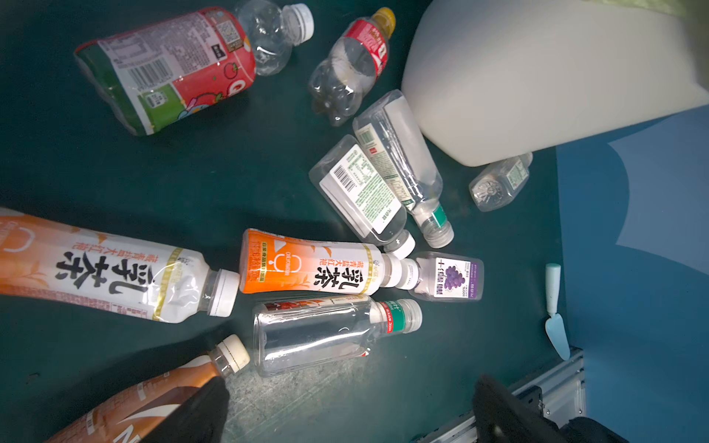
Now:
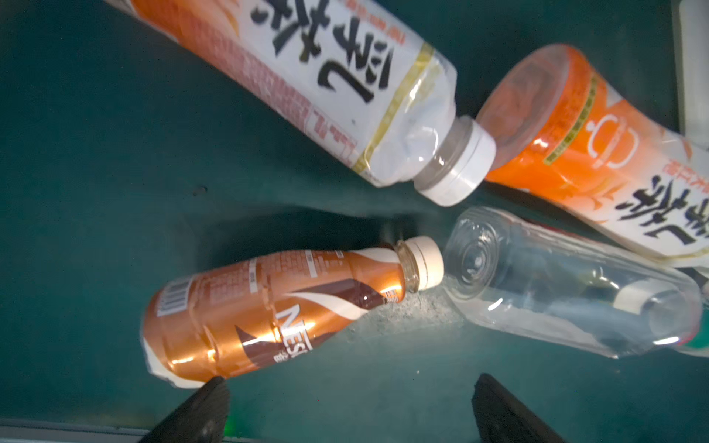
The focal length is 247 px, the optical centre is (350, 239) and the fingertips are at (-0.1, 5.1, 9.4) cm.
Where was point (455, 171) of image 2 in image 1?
[216, 299]
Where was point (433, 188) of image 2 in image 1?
[211, 311]
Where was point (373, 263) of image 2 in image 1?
[191, 369]
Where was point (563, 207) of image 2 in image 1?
[296, 290]
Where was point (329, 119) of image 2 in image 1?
[124, 305]
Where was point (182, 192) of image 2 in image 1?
[14, 386]
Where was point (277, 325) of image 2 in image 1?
out of view
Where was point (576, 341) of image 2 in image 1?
[342, 354]
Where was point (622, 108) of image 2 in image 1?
[286, 247]
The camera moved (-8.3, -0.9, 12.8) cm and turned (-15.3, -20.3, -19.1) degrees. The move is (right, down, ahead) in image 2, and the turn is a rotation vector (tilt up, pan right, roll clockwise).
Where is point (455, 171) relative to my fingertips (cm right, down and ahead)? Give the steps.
Same point in image 1: (216, 299)
Lens distortion: small
With the camera's turn undone = (216, 299) rotated by (15.3, 20.3, 19.1) degrees = (314, 202)
Shift in x = 314 - 455 = -141 px
Pixels from centre = 314 - 350 = -36 px
Depth = (focal length * move right - pixels from centre * move ahead) / shift = (247 * (-8.3) - (-36) * 12.8) / (-141) = (-2050.1 - (-460.8)) / (-141) = -1589.3 / (-141) = 11.3 cm
Right of the camera ≈ 4.8 cm
Down from the camera ≈ -2.9 cm
Offset = (right, down, depth) - fingertips = (4.8, -2.9, 11.3) - (-0.1, 5.1, 9.4) = (4.9, -8.0, 1.9) cm
Between the fingers? no
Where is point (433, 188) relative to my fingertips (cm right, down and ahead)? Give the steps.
Same point in image 1: (211, 311)
Lens distortion: small
With the camera's turn undone = (211, 311) rotated by (15.3, 20.3, 19.1) degrees = (308, 210)
Shift in x = 308 - 433 = -125 px
Pixels from centre = 308 - 350 = -42 px
Depth = (focal length * move right - pixels from centre * move ahead) / shift = (247 * (-8.3) - (-42) * 12.8) / (-125) = (-2050.1 - (-537.6)) / (-125) = -1512.5 / (-125) = 12.1 cm
Right of the camera ≈ 4.1 cm
Down from the camera ≈ -2.3 cm
Offset = (right, down, depth) - fingertips = (4.1, -2.3, 12.1) - (-0.1, 5.1, 9.4) = (4.2, -7.4, 2.7) cm
Between the fingers? no
